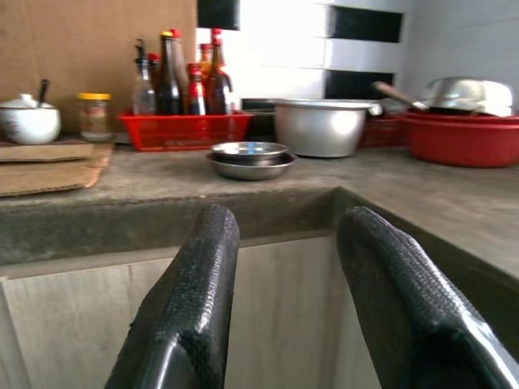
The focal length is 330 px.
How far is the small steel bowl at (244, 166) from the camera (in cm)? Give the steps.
Physical size ≈ 12.7 cm
Opposite edges: (213, 167), (290, 166)
Apparent size = √((290 - 213)² + (167 - 166)²) = 77 px
Distance = focal length × physical size / apparent size = 330 × 12.7 / 77 = 54.4 cm
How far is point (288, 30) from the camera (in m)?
1.006
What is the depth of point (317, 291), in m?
0.596
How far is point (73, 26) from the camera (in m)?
0.835
